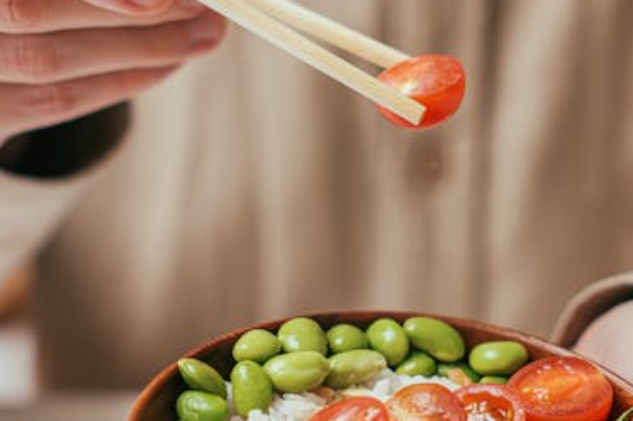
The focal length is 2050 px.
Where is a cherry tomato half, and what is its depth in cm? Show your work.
Location: (562, 394)
Opposite edges: (509, 386), (611, 403)
Apparent size = √((611 − 509)² + (403 − 386)²) = 103 px
True size ≈ 2.8 cm
Depth = focal length × true size ÷ apparent size = 2050 × 2.8 ÷ 103 = 55.7 cm
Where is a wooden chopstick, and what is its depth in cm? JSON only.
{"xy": [292, 12], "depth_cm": 59.5}
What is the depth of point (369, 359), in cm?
57.2
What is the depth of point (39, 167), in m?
0.775
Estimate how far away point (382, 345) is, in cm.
58.1
